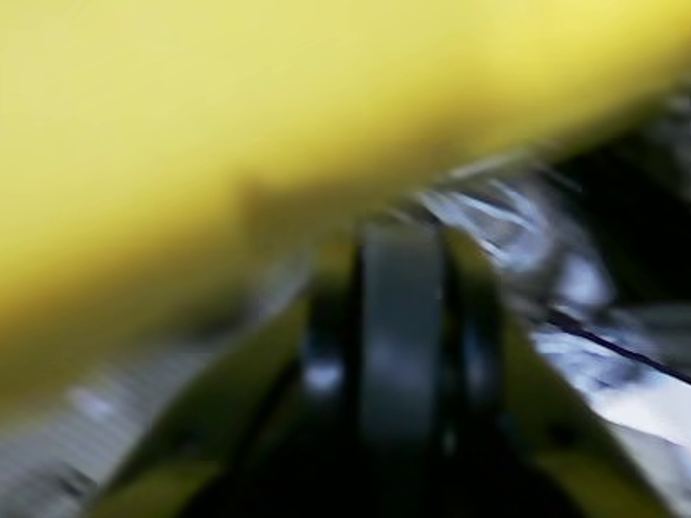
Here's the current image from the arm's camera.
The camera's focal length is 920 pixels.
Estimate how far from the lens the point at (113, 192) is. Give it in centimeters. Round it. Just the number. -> 13
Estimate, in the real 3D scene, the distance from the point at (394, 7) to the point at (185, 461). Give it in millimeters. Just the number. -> 77
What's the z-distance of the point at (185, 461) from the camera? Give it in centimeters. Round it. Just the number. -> 8
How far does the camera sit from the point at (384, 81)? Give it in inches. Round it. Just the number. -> 5
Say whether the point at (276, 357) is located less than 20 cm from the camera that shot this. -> Yes
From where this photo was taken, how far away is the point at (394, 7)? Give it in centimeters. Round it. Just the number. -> 13
